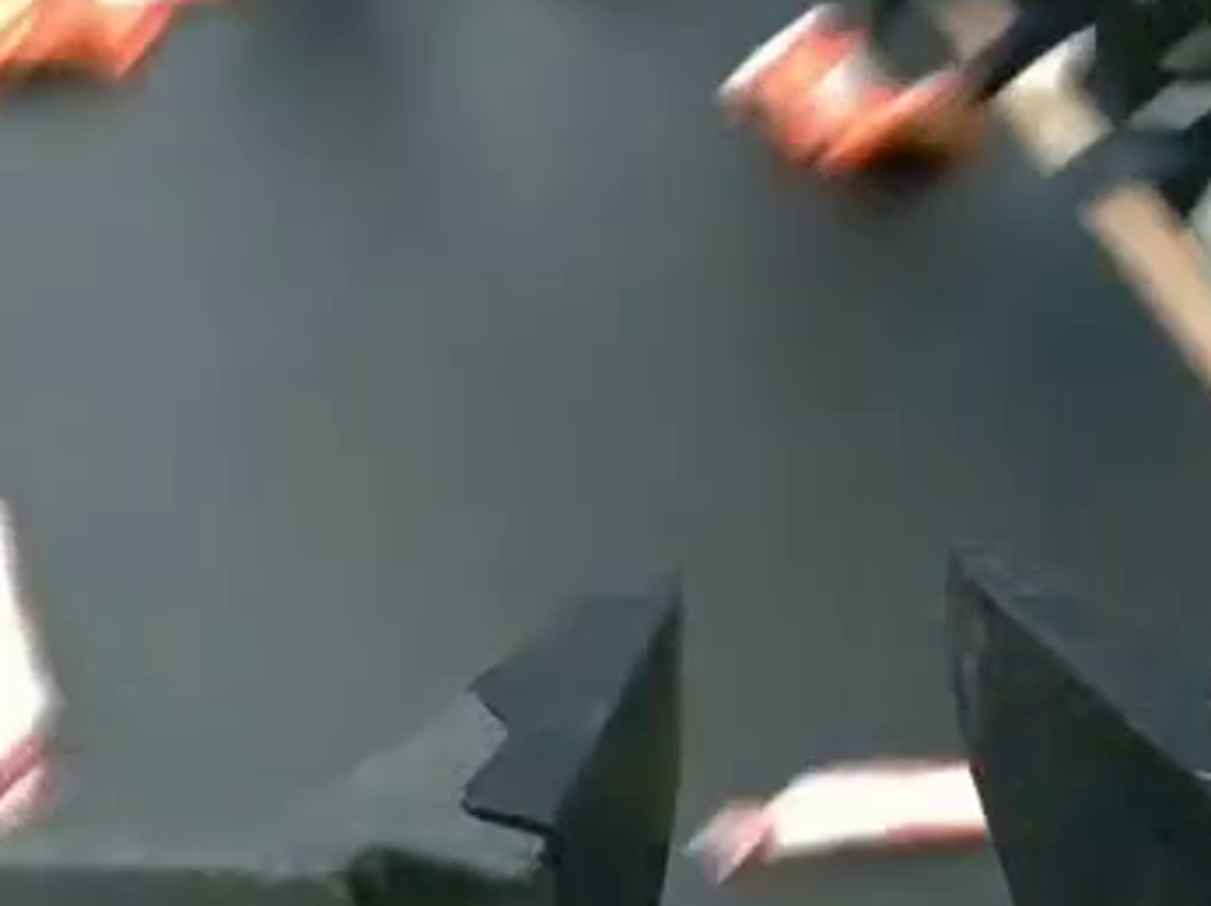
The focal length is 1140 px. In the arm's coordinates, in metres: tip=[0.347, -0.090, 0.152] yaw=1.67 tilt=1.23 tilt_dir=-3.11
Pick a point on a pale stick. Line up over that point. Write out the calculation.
Pale stick: at (845, 809)
Going straight down, the gripper lands: below the picture
Offset right in the picture ≈ 0.046 m
Offset up in the picture ≈ 0.073 m
Picture right, in the arm's axes = (cos(yaw), sin(yaw)) = (cos(1.67), sin(1.67)) = (-0.099, 0.995)
Picture up, in the arm's axes = (-sin(yaw), cos(yaw)) = (-0.995, -0.099)
Move = offset right × picture right + offset up × picture up = 0.046 × (-0.099, 0.995) + 0.073 × (-0.995, -0.099) = (-0.077, 0.039) m
Goal = tip + move = (0.347, -0.090) + (-0.077, 0.039) = (0.270, -0.051) m
Length of the move = √((-0.077)² + 0.039²) = 0.086 m
Lined up before the move (within 0.02 m)? 0.086 ≥ 0.02, so no
